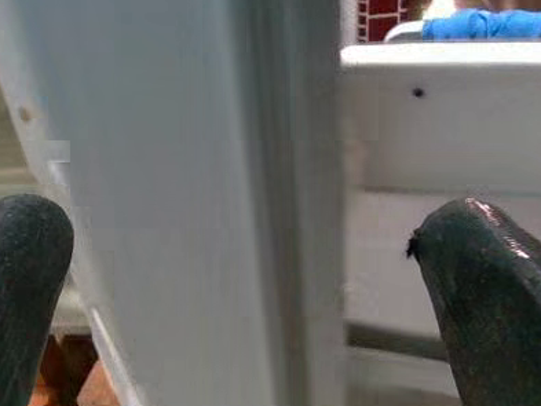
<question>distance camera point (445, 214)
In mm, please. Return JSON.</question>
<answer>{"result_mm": 99}</answer>
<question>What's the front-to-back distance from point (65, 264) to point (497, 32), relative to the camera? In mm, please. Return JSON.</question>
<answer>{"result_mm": 593}</answer>
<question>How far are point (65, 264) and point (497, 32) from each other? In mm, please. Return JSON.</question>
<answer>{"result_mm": 698}</answer>
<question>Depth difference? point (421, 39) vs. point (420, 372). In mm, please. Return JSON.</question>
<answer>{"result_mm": 147}</answer>
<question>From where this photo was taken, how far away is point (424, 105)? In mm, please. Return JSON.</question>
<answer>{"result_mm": 411}</answer>
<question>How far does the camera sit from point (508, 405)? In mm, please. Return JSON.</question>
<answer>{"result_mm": 79}</answer>
